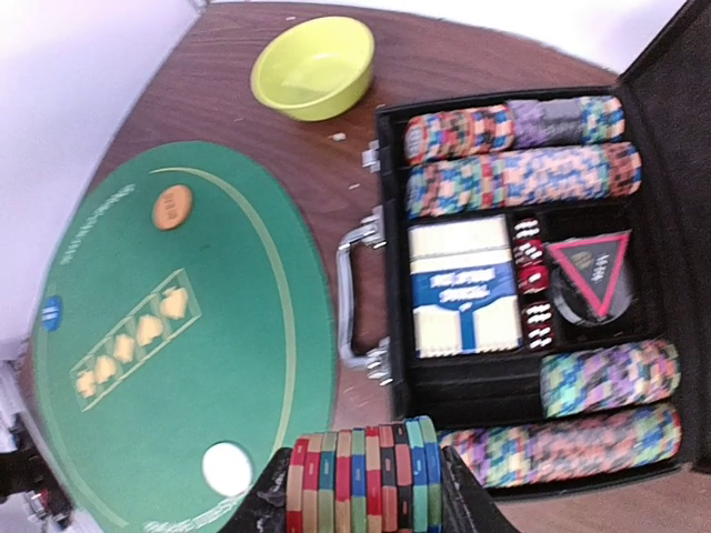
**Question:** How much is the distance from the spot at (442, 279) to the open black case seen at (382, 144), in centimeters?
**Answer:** about 11.2 centimetres

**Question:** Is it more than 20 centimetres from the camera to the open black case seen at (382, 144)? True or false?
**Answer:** true

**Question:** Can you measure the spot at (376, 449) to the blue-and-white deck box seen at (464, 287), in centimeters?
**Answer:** about 17.6 centimetres

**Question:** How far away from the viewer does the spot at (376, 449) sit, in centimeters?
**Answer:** about 7.9 centimetres

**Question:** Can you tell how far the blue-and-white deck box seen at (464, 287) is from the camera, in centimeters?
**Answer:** about 24.1 centimetres

